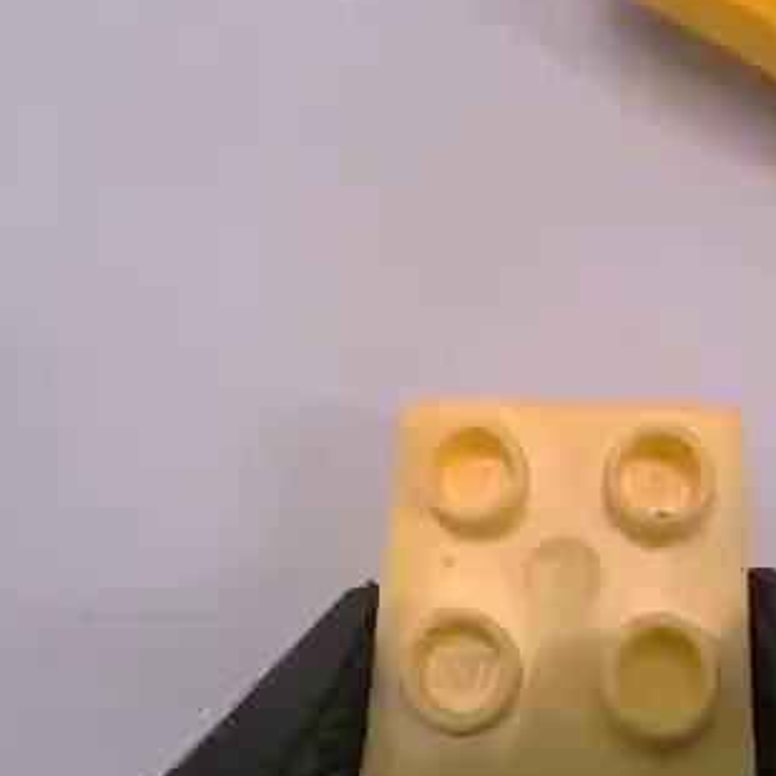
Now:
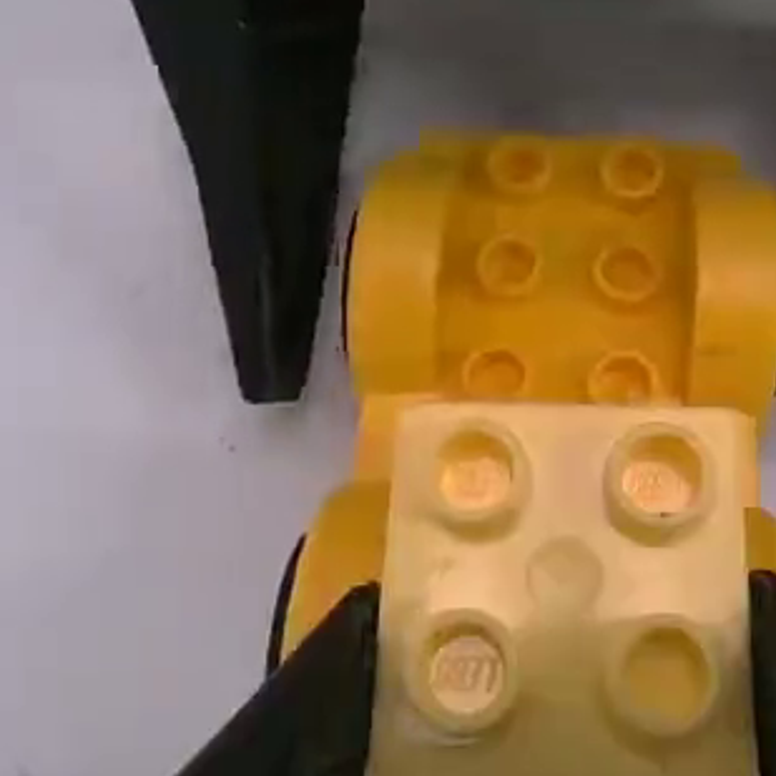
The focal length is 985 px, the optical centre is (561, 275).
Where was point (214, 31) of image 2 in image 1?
out of view
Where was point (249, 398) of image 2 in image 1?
moved
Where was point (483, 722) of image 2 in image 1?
moved
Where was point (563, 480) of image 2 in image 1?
moved
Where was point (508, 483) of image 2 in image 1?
moved
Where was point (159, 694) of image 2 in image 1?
out of view
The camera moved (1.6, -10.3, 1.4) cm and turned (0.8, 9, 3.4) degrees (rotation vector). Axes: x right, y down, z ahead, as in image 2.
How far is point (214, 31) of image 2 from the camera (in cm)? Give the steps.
Same point in image 1: out of view, so can't triangulate
Depth ≈ 11.6 cm
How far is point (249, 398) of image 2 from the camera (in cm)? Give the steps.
Same point in image 1: it moved, so can't triangulate
Depth ≈ 13.4 cm
